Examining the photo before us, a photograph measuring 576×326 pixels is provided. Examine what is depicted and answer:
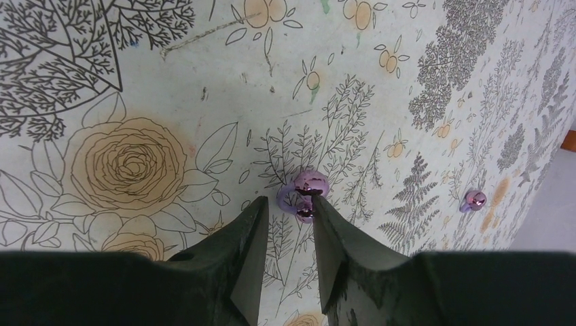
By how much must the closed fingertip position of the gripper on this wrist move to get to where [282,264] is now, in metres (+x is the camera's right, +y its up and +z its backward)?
(-0.004, -0.041, -0.027)

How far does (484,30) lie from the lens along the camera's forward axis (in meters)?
0.218

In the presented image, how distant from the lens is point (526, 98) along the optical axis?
0.311 metres

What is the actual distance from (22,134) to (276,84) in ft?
0.299

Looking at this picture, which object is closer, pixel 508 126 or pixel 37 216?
pixel 37 216

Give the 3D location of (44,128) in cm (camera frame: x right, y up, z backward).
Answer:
(-7.7, 1.2, -9.1)

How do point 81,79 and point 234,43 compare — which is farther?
point 234,43

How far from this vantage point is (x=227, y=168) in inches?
5.24

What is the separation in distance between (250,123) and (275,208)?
50 millimetres

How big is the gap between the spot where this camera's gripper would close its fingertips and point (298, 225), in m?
0.029

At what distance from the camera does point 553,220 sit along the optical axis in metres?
0.474

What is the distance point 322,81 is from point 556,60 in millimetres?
339

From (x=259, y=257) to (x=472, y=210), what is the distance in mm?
307

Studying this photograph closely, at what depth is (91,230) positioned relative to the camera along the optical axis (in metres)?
0.109

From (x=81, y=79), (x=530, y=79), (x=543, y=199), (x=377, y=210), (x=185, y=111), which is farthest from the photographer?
(x=543, y=199)

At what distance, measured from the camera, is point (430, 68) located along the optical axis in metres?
0.194

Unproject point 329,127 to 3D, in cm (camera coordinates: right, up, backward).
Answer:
(2.1, 2.1, -16.0)

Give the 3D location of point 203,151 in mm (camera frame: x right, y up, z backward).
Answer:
(-37, 6, -123)

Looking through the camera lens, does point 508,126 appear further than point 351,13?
Yes

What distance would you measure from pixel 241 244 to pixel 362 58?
120mm

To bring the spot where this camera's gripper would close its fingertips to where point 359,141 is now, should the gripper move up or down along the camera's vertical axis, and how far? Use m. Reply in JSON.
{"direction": "up", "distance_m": 0.033}

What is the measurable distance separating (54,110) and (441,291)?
0.368ft

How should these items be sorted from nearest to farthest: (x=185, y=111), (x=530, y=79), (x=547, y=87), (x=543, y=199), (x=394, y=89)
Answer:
(x=185, y=111) → (x=394, y=89) → (x=530, y=79) → (x=547, y=87) → (x=543, y=199)

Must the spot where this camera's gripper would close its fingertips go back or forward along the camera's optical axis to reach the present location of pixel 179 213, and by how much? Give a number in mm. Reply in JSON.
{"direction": "back", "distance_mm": 22}

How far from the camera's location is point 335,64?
148 millimetres

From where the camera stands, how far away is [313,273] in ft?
0.648

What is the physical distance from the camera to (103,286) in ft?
0.103
